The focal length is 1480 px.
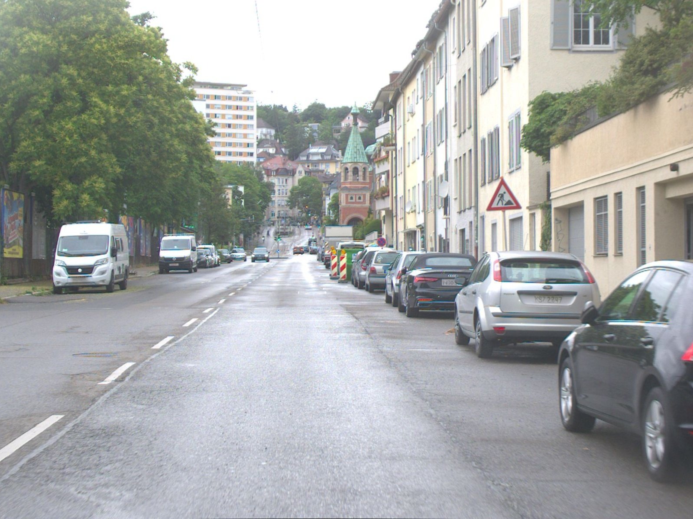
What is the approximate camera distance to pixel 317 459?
1060 cm

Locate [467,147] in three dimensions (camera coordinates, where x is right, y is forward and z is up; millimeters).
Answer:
(5502, 67348, 5053)

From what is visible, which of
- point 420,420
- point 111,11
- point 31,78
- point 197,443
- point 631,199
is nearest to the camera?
point 197,443

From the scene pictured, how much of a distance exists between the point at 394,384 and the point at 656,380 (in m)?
6.43

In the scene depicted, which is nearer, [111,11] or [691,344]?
[691,344]

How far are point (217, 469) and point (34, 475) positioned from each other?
3.96 feet

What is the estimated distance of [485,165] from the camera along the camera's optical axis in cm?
5877

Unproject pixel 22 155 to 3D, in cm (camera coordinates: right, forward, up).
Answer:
(-1386, 6328, 442)

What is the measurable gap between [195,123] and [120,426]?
49.9 m

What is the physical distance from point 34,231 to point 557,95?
2455cm

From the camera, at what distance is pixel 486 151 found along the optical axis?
58626mm

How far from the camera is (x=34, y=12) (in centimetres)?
5563

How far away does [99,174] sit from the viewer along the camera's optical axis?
5625cm

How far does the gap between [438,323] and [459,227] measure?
44.2 metres

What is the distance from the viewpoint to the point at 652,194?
3139cm

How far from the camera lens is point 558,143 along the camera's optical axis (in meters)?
41.9

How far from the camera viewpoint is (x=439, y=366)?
18818 mm

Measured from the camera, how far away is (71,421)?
12493 mm

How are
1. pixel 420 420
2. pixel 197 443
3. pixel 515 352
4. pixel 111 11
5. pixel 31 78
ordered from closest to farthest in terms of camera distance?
pixel 197 443 < pixel 420 420 < pixel 515 352 < pixel 31 78 < pixel 111 11

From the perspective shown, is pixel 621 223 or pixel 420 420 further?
pixel 621 223

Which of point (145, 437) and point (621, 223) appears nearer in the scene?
point (145, 437)

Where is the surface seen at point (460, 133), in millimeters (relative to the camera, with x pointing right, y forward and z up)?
(5513, 72085, 6065)

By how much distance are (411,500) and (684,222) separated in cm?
2186
